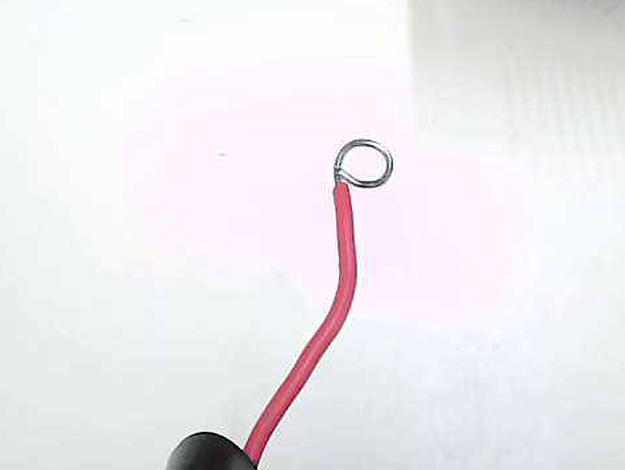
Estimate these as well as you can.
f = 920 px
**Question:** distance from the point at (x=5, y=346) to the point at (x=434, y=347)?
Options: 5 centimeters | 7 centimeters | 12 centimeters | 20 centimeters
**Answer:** 12 centimeters

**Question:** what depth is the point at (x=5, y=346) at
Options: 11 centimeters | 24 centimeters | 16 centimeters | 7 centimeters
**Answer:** 24 centimeters

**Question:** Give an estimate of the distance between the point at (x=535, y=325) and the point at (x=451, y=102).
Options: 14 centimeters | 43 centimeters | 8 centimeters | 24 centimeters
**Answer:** 8 centimeters

